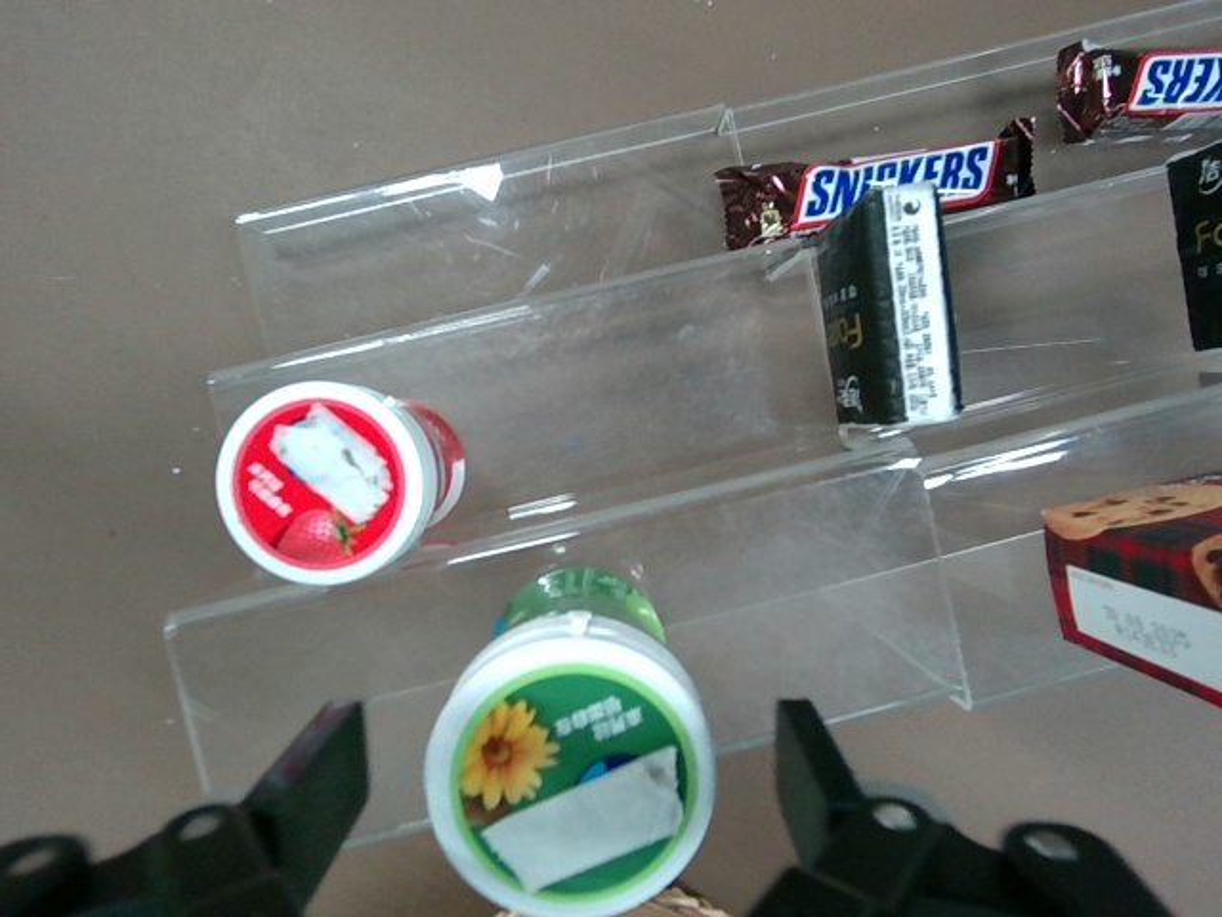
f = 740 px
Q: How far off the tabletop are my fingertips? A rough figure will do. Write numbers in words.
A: twenty-one centimetres
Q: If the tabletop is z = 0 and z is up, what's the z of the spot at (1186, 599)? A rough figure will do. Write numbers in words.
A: twenty-one centimetres
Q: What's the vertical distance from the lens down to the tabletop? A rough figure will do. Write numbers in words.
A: thirty-seven centimetres
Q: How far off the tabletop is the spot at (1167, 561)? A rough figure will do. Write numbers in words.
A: twenty centimetres
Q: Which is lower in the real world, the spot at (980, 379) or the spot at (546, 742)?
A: the spot at (980, 379)
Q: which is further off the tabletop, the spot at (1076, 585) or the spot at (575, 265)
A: the spot at (1076, 585)
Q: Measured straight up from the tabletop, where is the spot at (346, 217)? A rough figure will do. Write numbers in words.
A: zero centimetres
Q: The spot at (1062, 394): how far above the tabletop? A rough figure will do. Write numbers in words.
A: two centimetres
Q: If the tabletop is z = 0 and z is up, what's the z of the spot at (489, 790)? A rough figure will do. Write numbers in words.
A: twenty-three centimetres
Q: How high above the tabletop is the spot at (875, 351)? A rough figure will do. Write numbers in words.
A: fourteen centimetres
